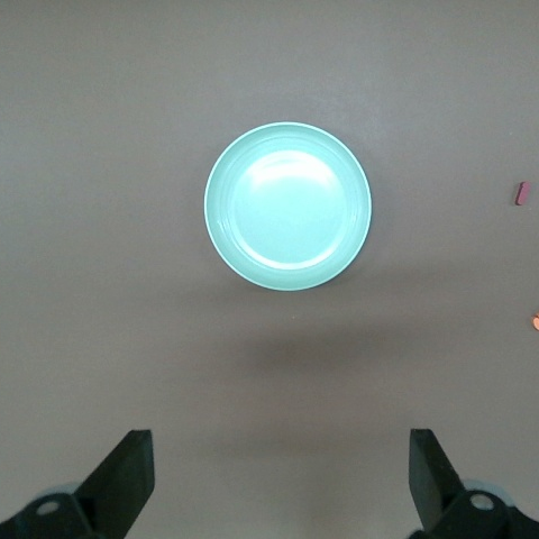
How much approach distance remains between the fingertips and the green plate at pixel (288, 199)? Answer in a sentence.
In the pointing direction, the distance still to close between the jaws and the green plate is 37.9 centimetres.
